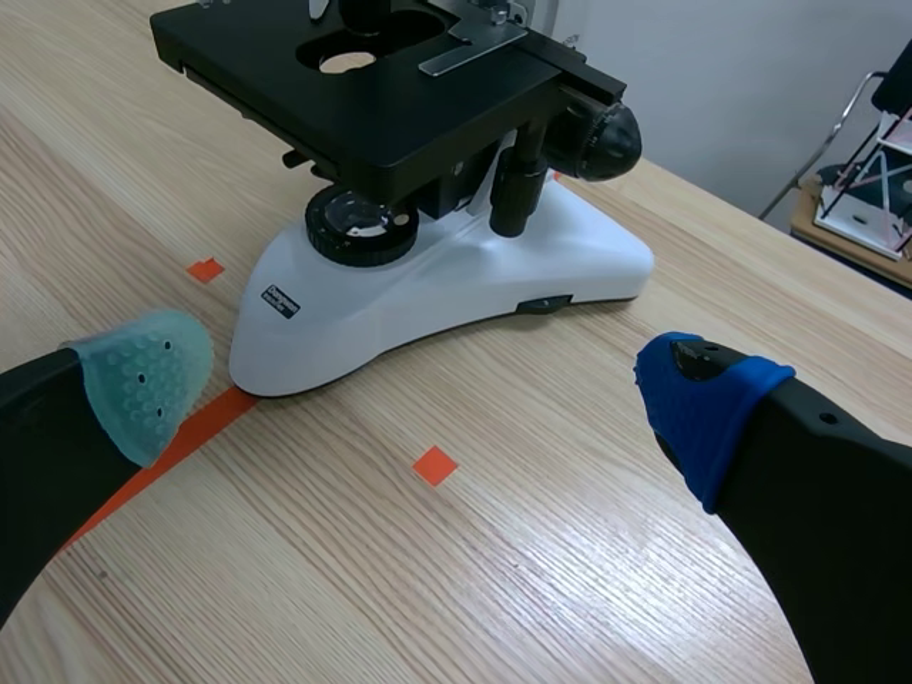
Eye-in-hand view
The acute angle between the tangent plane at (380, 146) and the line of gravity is 89 degrees.
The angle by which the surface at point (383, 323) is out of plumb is 5 degrees.
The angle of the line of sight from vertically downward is 38 degrees.
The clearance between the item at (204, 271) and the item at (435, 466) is 19.7 centimetres.
